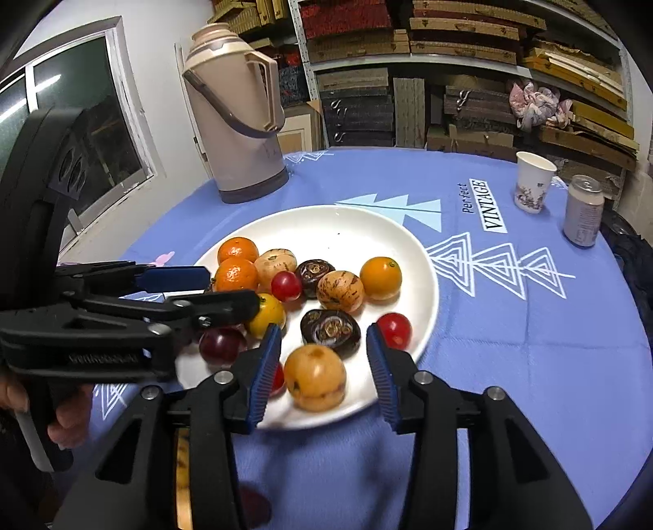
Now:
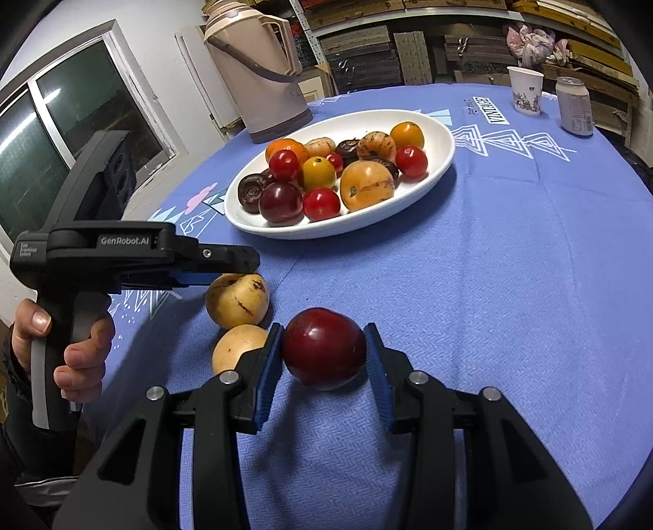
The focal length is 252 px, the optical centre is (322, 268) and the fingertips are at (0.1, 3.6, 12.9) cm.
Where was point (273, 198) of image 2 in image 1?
[214, 344]
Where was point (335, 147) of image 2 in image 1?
[294, 268]
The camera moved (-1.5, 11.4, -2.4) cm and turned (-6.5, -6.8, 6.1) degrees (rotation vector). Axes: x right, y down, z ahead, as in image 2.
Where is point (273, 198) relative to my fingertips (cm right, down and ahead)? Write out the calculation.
Match in image 1: (214, 344)
Lens distortion: too large to triangulate
Depth ≈ 21.2 cm
Right of the camera ≈ -4.3 cm
Down from the camera ≈ -6.2 cm
Offset = (right, down, depth) - fingertips = (-4.3, -6.2, 21.2) - (0.1, 3.6, 12.9) = (-4.4, -9.8, 8.3) cm
Between the fingers? no
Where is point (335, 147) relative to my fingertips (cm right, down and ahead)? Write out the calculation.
Match in image 1: (294, 268)
Lens distortion: too large to triangulate
Depth ≈ 26.8 cm
Right of the camera ≈ 1.5 cm
Down from the camera ≈ -14.1 cm
Offset = (right, down, depth) - fingertips = (1.5, -14.1, 26.8) - (0.1, 3.6, 12.9) = (1.4, -17.7, 13.9) cm
Between the fingers? no
